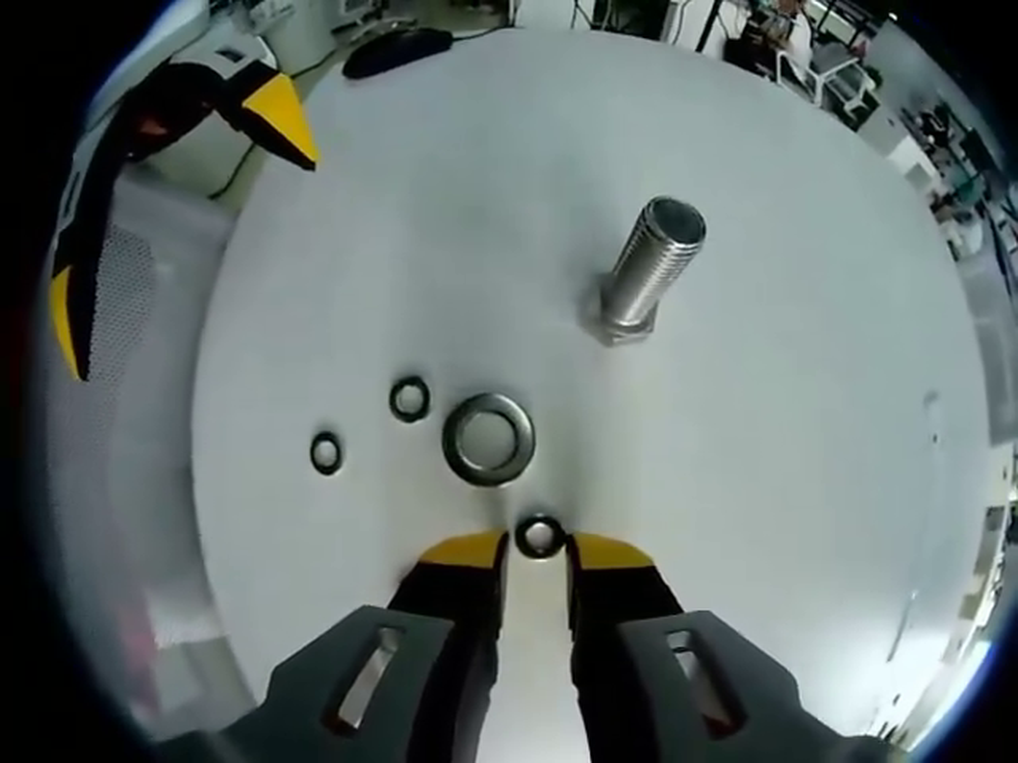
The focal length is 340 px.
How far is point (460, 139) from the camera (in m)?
0.164
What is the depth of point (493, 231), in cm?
14.8
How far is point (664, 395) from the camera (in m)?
0.133
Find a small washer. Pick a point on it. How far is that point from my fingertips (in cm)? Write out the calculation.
Where the fingertips would meet: pixel (532, 542), depth ~ 12.5 cm
Small washer: pixel (407, 414), depth ~ 13.0 cm
Forward = object depth - fingertip depth = 13.0 - 12.5 = 0.5 cm
Right of the fingertips ~ -5.0 cm
Down from the fingertips ~ -5.1 cm
Straight-line distance = sqrt(forward**2 + right**2 + down**2) = sqrt(0.5**2 + (-5.0)**2 + (-5.1)**2) = 7.2 cm
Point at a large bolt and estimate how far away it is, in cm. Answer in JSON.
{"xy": [670, 231], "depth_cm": 7.5}
